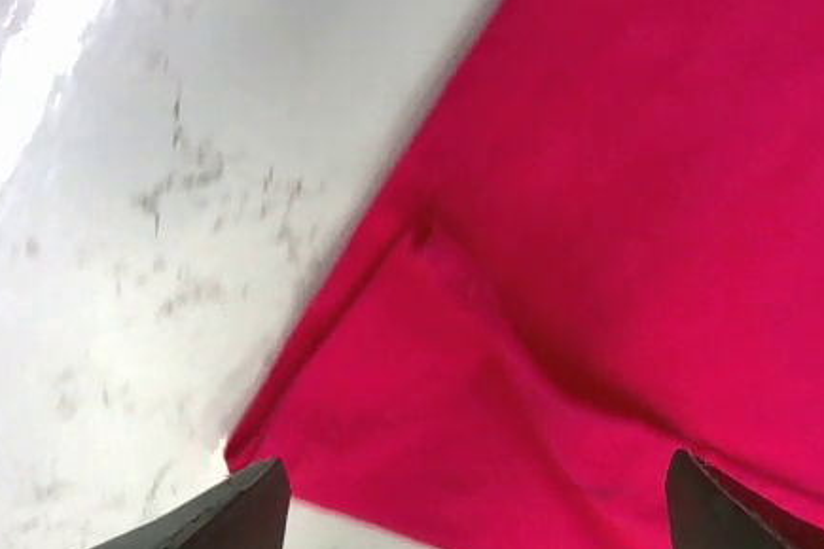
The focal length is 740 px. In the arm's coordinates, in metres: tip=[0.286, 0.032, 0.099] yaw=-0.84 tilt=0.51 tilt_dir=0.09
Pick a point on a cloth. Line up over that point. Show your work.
Cloth: pixel (730, 203)
Spot straight below the gripper: (385, 318)
Error right in the picture ~ 0.114 m
Error up in the picture ~ 0.025 m
Picture right, in the arm's axes = (cos(yaw), sin(yaw)) = (cos(-0.84), sin(-0.84)) = (0.667, -0.745)
Picture up, in the arm's axes = (-sin(yaw), cos(yaw)) = (0.745, 0.667)
Move = error right * picture right + error up * picture up = 0.114 * (0.667, -0.745) + 0.025 * (0.745, 0.667) = (0.095, -0.068) m
Goal = tip + move = (0.286, 0.032) + (0.095, -0.068) = (0.381, -0.036) m
Length of the move = sqrt(0.095**2 + (-0.068)**2) = 0.117 m
Lined up before moving (within 0.02 m)? 0.117 >= 0.02, so no
